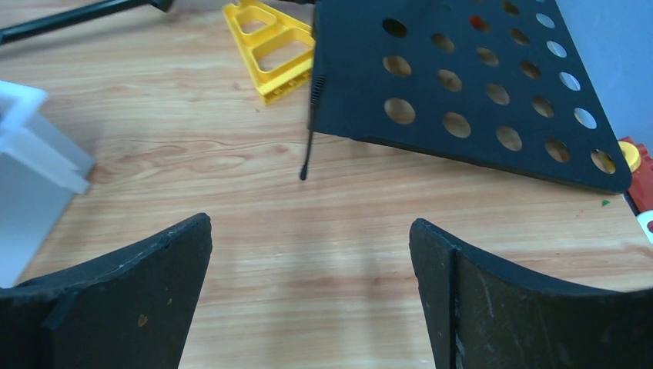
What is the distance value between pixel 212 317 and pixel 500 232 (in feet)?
0.69

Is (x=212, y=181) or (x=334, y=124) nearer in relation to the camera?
(x=334, y=124)

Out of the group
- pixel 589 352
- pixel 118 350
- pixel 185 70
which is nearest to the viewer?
pixel 589 352

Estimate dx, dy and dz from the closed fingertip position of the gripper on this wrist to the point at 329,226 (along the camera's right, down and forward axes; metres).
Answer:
(0.010, 0.014, 0.096)

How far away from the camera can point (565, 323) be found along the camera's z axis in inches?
2.06

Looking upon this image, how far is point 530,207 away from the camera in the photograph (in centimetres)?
25.1

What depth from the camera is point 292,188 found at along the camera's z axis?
0.851 feet

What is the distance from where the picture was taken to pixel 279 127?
0.29 meters

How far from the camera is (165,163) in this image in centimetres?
27.1

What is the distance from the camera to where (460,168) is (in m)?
0.27

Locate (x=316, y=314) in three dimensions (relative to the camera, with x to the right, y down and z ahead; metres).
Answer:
(-0.004, 0.087, 0.217)

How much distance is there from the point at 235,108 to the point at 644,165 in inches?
13.66

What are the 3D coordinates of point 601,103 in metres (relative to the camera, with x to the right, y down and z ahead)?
(0.269, -0.077, 0.316)

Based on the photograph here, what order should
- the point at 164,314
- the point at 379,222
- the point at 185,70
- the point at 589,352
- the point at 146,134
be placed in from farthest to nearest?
the point at 185,70 → the point at 146,134 → the point at 379,222 → the point at 164,314 → the point at 589,352

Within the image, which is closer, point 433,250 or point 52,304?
point 52,304

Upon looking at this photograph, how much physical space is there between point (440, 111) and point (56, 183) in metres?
0.27

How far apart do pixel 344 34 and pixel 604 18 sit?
0.903 feet

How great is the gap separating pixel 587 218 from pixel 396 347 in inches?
6.93

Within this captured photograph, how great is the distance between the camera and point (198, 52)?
1.086 ft

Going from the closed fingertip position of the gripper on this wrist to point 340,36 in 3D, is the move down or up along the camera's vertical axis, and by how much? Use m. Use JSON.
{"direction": "up", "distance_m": 0.123}

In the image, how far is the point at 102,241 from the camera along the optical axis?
0.24 metres

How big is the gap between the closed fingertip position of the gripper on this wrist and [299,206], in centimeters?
10.4

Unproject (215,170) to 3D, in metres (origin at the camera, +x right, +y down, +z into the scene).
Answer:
(-0.087, -0.010, 0.268)

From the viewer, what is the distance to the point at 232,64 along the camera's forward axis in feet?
1.06

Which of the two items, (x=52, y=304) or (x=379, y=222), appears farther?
(x=379, y=222)

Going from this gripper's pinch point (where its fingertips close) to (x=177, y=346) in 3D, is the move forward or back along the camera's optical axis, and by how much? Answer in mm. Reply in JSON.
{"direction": "back", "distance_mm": 34}

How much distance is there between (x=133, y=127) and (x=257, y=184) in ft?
0.42
